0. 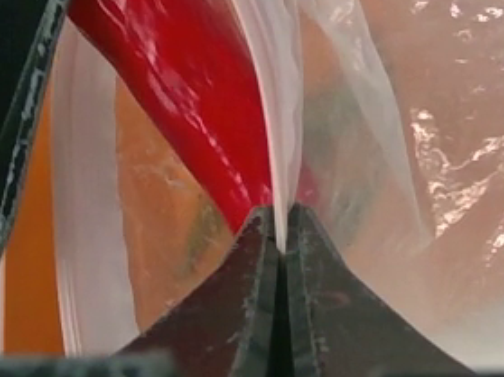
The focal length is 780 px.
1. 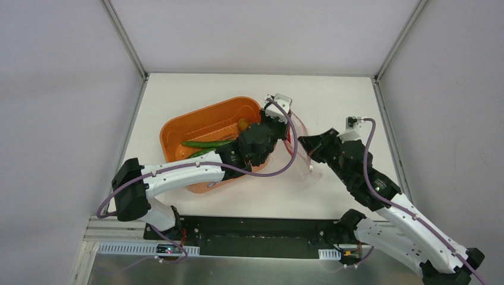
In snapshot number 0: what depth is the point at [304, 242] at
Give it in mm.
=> The point at [304, 242] sits about 121mm away.
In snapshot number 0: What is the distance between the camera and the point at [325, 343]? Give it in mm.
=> I'd say 84mm.
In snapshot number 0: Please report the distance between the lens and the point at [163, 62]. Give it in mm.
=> Close to 157mm.
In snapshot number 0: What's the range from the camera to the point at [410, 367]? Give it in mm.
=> The point at [410, 367] sits about 76mm away.
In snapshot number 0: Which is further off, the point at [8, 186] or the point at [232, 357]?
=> That's the point at [8, 186].
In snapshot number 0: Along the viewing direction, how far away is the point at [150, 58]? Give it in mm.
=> Depth: 158mm.
